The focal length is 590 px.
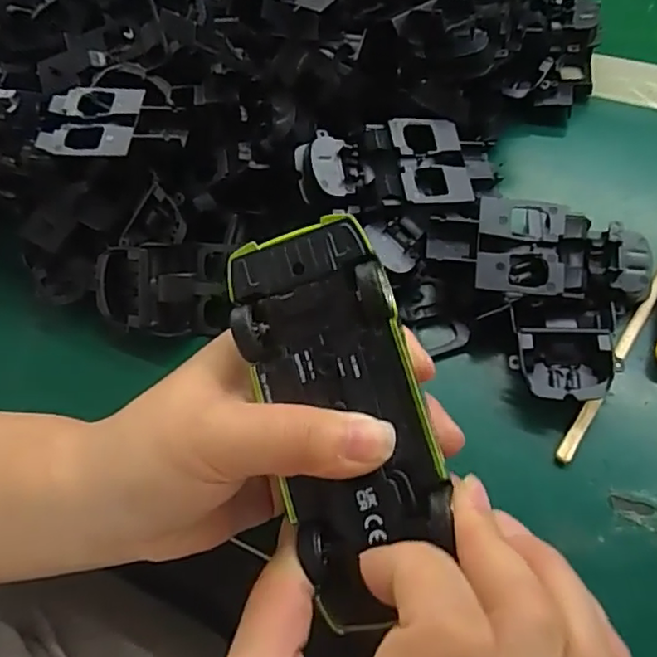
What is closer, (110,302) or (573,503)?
(573,503)

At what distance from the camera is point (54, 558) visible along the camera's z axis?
0.758ft

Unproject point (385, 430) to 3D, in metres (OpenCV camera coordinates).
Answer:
(0.018, 0.031, 0.186)

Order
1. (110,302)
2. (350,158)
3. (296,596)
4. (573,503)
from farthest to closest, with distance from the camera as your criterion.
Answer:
(110,302)
(350,158)
(573,503)
(296,596)

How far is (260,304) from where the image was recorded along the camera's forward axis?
0.203m

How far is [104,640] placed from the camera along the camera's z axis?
0.985 ft

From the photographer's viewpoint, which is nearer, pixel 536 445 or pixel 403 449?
pixel 403 449

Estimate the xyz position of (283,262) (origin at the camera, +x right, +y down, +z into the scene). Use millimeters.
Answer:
(-15, -23, 202)

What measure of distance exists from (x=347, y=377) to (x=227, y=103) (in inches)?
6.46

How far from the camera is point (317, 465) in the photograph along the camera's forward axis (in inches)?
7.18

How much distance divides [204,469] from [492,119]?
235mm

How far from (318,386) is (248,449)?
0.030 meters

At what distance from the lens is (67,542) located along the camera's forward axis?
0.725ft

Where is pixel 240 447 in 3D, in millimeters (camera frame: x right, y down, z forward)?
(-26, 35, 182)

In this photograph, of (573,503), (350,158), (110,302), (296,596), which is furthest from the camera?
(110,302)

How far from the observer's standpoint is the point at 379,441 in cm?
18.4

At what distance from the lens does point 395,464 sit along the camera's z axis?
7.47 inches

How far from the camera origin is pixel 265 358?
0.661 ft

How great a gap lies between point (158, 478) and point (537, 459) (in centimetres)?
14.7

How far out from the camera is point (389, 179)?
264mm

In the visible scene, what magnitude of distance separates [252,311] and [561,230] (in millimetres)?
141

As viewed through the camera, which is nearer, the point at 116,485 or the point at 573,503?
the point at 116,485

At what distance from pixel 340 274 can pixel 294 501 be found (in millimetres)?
75
